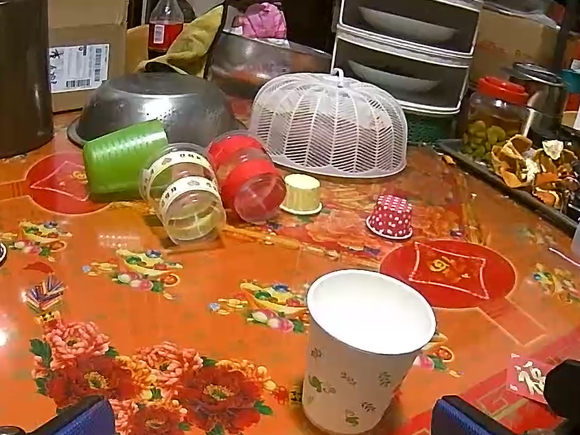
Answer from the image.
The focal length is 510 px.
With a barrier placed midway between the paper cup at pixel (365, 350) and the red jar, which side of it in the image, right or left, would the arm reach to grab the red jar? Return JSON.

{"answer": "left"}

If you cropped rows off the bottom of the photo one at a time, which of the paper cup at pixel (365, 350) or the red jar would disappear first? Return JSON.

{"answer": "the paper cup"}

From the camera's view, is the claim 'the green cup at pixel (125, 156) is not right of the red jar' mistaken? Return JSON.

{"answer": "no"}

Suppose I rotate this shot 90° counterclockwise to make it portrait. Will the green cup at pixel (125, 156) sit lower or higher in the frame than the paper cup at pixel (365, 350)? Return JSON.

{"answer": "lower"}

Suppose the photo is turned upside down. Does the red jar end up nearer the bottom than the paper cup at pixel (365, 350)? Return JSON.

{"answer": "yes"}

